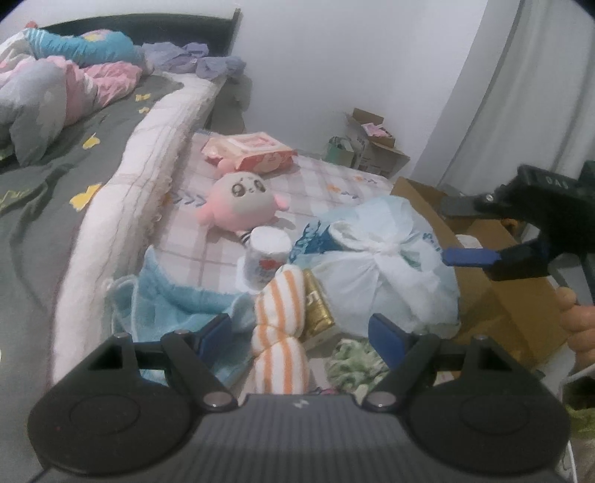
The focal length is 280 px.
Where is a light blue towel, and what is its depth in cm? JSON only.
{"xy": [149, 305], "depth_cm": 21.8}
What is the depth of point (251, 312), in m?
0.250
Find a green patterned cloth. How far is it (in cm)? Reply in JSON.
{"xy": [356, 368], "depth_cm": 24.6}
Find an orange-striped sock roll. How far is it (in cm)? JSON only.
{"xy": [282, 371], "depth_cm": 20.9}
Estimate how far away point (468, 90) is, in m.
1.308
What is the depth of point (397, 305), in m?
0.285
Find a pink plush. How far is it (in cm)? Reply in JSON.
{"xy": [240, 203], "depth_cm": 35.1}
